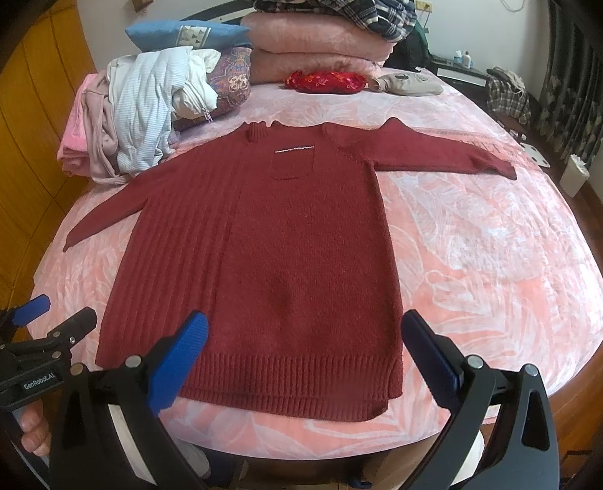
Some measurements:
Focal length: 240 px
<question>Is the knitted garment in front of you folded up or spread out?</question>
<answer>It is spread out flat on the bed.</answer>
<question>Let me know the depth of the spot at pixel (484, 323). In centimetres, please.</question>
<answer>22.5</answer>
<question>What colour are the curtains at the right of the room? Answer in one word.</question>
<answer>Dark</answer>
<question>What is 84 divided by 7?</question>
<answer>84 divided by 7 is 12.</answer>
<question>Would the spot at pixel (239, 362) be farther from the viewpoint than the spot at (293, 163)?</question>
<answer>No.</answer>
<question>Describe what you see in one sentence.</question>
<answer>A dark red knit sweater is spread out on a bed with a pink patterned sheet, with pillows and piled fabrics behind it and black and blue gripper parts in the foreground.</answer>
